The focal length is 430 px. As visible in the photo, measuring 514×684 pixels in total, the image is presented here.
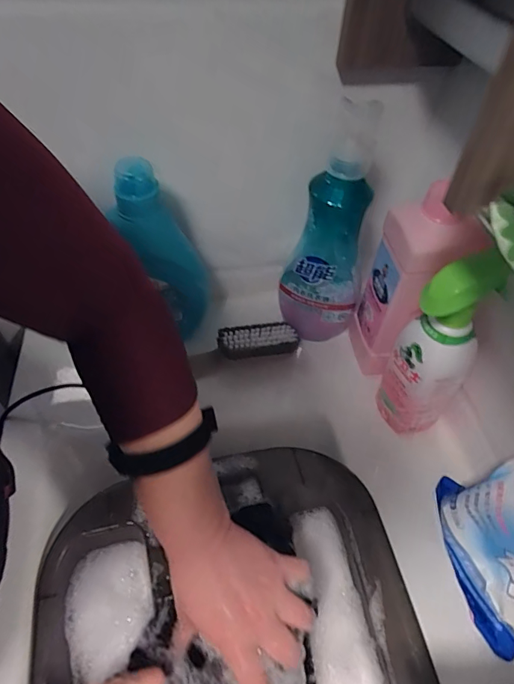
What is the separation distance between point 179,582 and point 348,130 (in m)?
0.48

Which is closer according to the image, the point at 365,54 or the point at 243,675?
the point at 243,675

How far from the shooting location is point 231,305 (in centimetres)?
64.3

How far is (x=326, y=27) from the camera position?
377 mm

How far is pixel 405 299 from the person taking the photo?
44.2 cm

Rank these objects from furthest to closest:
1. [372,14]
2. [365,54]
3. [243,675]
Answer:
[365,54] > [372,14] > [243,675]

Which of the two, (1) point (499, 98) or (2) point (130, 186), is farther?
(2) point (130, 186)

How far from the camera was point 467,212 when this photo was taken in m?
0.26

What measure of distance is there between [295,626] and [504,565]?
0.630 ft

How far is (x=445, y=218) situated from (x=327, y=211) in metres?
0.12

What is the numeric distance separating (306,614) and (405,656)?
99 mm

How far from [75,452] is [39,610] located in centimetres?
15.2

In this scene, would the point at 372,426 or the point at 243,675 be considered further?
the point at 372,426

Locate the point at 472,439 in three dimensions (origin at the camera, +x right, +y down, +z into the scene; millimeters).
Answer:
(228, 103, 456)

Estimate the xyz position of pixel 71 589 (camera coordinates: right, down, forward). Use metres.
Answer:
(-0.176, 0.235, 0.408)

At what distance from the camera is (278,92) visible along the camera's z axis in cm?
47.7

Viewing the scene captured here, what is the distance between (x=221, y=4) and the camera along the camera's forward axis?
0.37m

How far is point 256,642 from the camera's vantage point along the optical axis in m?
0.34

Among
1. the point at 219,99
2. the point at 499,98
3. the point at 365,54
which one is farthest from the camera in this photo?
the point at 219,99

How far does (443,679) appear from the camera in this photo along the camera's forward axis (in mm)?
356

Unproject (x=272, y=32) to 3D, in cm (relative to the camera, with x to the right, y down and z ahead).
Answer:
(1.5, -29.6, 41.2)

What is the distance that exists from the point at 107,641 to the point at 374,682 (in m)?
0.25

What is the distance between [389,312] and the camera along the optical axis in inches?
18.36
